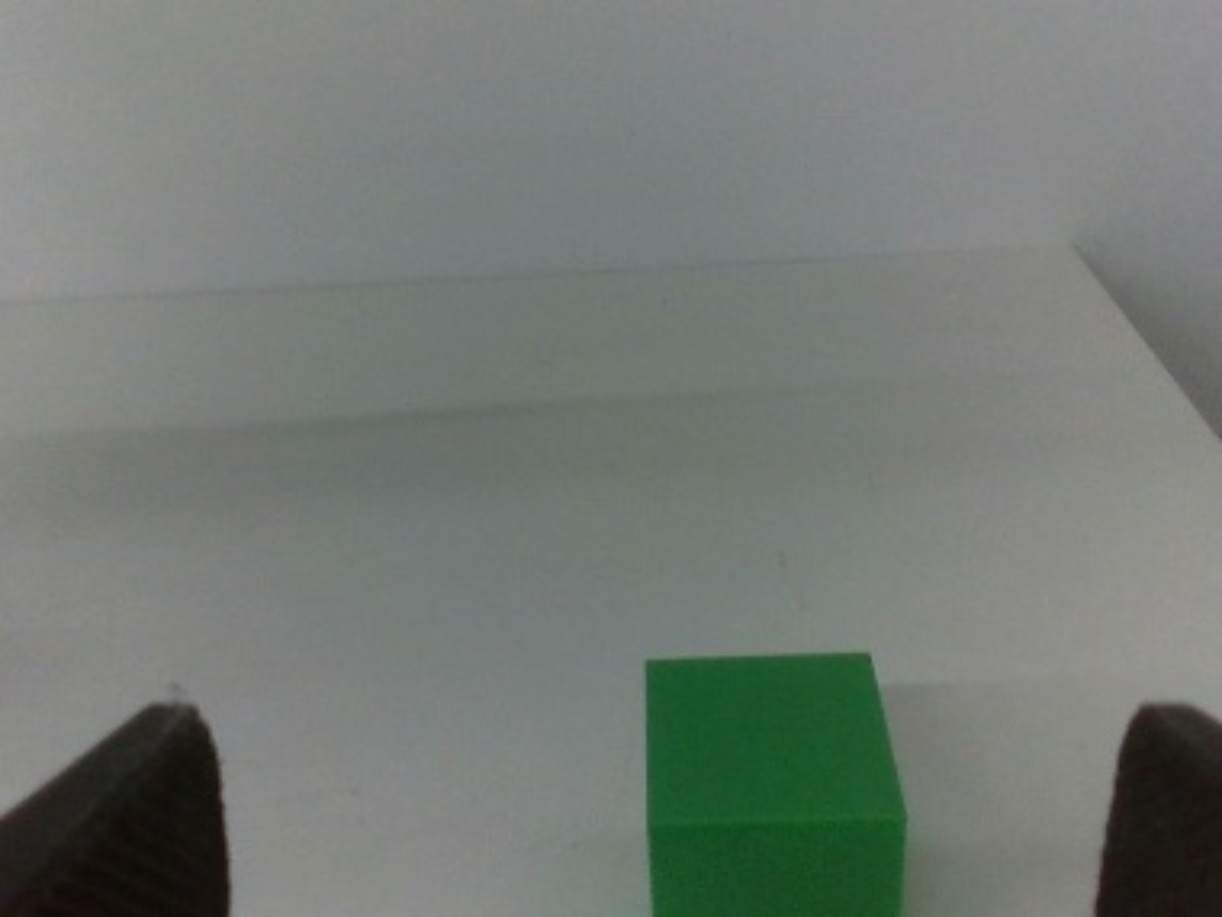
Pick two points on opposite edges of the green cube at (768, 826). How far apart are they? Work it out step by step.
Actual size ≈ 5.0 cm
Edges: (647, 830), (904, 823)
Size in the image = √((904 − 647)² + (830 − 823)²) = 257 px
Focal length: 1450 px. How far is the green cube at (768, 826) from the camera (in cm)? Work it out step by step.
Distance from the camera = focal length × actual size / size in the image = 1450 × 5.0 / 257 = 28.2 cm
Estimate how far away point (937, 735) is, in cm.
39.0
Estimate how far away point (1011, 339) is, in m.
0.585
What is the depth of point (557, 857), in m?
0.359
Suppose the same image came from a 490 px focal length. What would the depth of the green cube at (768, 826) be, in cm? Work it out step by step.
Distance from the camera = focal length × actual size / size in the image = 490 × 5.0 / 257 = 9.5 cm
